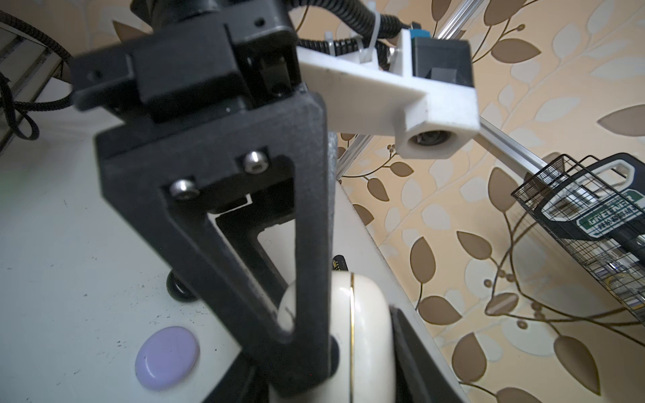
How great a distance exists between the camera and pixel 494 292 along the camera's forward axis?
1.667 feet

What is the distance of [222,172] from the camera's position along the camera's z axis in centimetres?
6.1

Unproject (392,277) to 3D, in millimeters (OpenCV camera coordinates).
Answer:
(181, 209, 629)

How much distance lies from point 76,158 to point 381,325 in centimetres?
43.7

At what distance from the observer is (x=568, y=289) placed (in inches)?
17.00

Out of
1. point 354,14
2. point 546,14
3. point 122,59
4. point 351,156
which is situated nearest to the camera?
point 122,59

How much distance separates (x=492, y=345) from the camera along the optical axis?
49.3 centimetres

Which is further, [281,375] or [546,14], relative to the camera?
[546,14]

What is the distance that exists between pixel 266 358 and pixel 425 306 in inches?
25.29

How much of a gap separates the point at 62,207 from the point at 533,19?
97.2 cm

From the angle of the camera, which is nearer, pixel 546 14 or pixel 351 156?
pixel 546 14

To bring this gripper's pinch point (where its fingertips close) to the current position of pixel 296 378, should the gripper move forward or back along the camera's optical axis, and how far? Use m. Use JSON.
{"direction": "back", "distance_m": 0.030}

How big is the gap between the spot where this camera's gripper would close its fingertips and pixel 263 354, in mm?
37

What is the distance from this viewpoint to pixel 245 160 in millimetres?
64

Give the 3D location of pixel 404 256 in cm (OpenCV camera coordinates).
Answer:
(22.6, 16.3, 66.5)

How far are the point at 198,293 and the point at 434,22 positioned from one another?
82.8 centimetres

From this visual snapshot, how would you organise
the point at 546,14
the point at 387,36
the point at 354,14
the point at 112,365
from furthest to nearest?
the point at 546,14
the point at 112,365
the point at 387,36
the point at 354,14

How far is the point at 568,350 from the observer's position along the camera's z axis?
418 mm

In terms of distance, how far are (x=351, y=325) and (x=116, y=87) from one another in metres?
0.093

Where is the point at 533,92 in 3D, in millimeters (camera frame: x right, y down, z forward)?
(491, -234, 537)

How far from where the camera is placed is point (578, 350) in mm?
410

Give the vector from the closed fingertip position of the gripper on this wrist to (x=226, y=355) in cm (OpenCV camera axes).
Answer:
(-11.8, 12.1, 16.6)

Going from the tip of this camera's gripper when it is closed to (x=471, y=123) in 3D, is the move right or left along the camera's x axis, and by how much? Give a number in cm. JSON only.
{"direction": "right", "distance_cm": 6.4}

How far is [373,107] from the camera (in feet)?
0.373

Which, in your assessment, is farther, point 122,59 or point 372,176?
point 372,176

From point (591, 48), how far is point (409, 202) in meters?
0.490

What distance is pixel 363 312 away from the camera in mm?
74
